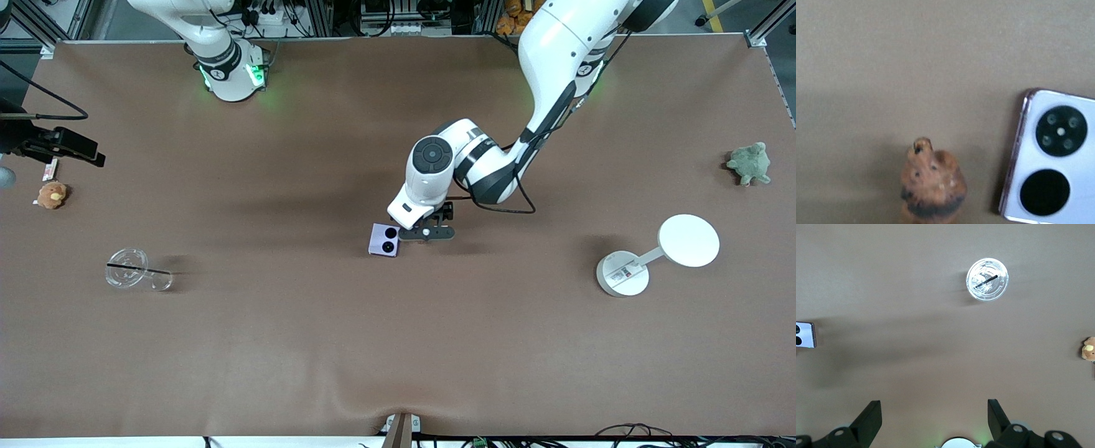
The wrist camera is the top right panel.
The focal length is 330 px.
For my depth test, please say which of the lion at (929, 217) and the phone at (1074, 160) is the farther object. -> The phone.
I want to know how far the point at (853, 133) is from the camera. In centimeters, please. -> 20.8 centimeters.
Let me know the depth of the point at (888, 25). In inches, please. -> 8.0 inches.
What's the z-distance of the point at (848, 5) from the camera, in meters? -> 0.200 meters.
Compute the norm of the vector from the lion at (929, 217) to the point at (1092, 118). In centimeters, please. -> 11.4 centimeters.
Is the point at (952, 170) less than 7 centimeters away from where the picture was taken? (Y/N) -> N.
